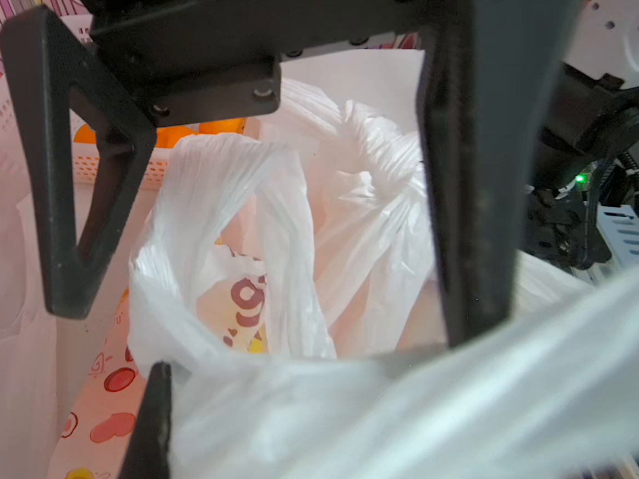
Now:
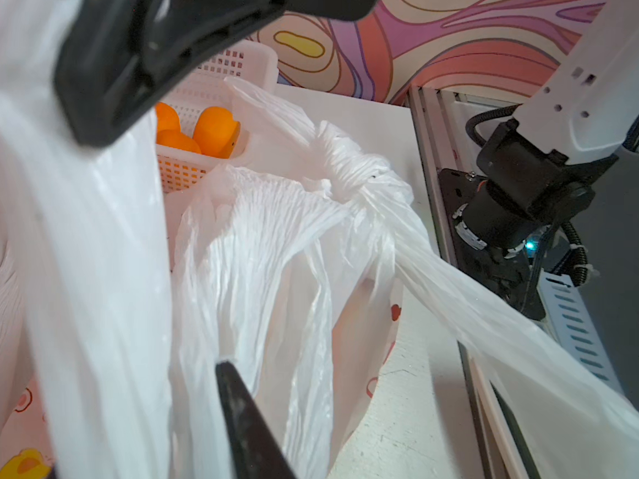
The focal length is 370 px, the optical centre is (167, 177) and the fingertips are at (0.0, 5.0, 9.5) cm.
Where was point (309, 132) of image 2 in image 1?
[334, 116]
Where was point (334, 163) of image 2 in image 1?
[371, 150]
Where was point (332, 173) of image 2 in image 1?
[371, 163]
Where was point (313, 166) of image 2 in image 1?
[346, 157]
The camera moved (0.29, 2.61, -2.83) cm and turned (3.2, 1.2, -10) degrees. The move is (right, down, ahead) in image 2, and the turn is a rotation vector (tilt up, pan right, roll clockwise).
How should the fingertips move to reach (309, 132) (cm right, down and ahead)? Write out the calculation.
In image 1: (334, 116)
Lens distortion: small
With the camera's turn undone = (334, 116) rotated by (-3.2, -1.2, 10) degrees = (330, 166)
Disparity in y = 166 - 132 = 34 px
Pixels from centre = 166 - 177 = -11 px
Depth = (focal length × move down - pixels from centre × move ahead) / disparity = (370 × 2.61 - (-11) × (-2.83)) / 34 = (965.7 - 31.13) / 34 = 934.57 / 34 = 27.5 cm
Right of the camera ≈ 10.6 cm
Down from the camera ≈ -3.2 cm
From the fingertips = (right, down, depth) - fingertips = (10.6, -3.2, 27.5) - (0.0, 5.0, 9.5) = (10.6, -8.2, 18.0) cm
If I closed now, would that point be between the fingertips? no
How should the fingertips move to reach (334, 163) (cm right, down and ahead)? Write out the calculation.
In image 1: (371, 150)
Lens distortion: small
With the camera's turn undone = (371, 150) rotated by (-3.2, -1.2, 10) degrees = (361, 206)
Disparity in y = 206 - 163 = 43 px
Pixels from centre = 206 - 177 = 29 px
Depth = (focal length × move down - pixels from centre × move ahead) / disparity = (370 × 2.61 - 29 × (-2.83)) / 43 = (965.7 - (-82.07)) / 43 = 1047.77 / 43 = 24.4 cm
Right of the camera = (x - centre x) × depth / focal length = (334 - 167) × 24.4 / 370 = 11.0 cm
Down from the camera = (y - centre y) × depth / focal length = (163 - 177) × 24.4 / 370 = -0.9 cm
From the fingertips = (right, down, depth) - fingertips = (11.0, -0.9, 24.4) - (0.0, 5.0, 9.5) = (11.0, -5.9, 14.9) cm
If I closed now, would that point be between the fingertips? no
